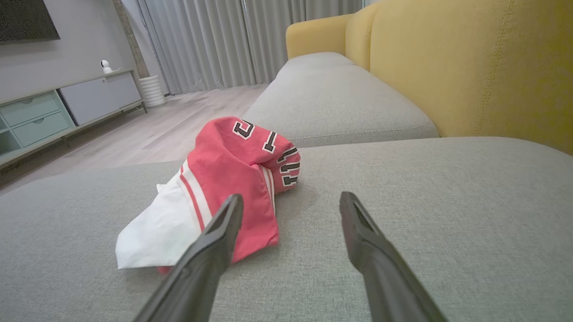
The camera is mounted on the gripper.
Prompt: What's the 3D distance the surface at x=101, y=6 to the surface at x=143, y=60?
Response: Straight line: 25.7 inches.

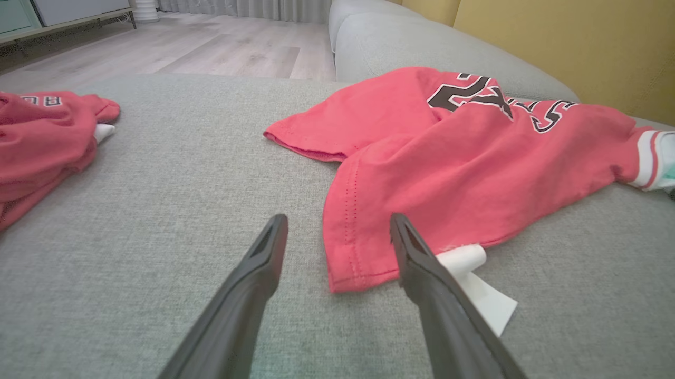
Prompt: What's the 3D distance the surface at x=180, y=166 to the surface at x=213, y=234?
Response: Straight line: 2.8 inches.

